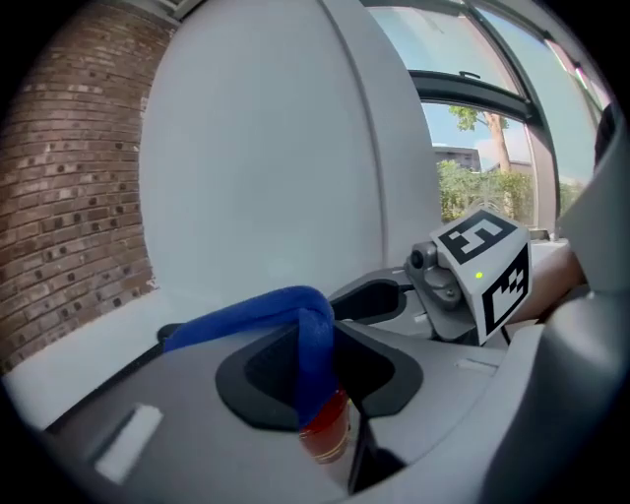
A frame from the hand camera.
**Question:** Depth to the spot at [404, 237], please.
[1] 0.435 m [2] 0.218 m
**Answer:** [2]

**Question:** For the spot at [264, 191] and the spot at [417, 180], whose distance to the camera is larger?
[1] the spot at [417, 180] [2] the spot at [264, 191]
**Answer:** [2]

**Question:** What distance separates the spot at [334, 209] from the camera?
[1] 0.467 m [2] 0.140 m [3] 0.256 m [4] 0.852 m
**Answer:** [3]

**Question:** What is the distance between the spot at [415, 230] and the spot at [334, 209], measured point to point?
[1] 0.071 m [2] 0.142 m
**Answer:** [2]

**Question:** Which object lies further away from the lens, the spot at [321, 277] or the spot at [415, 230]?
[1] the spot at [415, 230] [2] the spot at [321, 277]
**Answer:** [2]

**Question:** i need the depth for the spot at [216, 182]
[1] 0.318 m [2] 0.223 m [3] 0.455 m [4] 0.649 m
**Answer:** [1]

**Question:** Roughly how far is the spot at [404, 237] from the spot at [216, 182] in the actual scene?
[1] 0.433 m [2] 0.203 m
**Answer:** [1]

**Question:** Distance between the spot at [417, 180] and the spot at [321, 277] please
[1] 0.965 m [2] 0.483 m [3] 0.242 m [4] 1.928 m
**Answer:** [3]

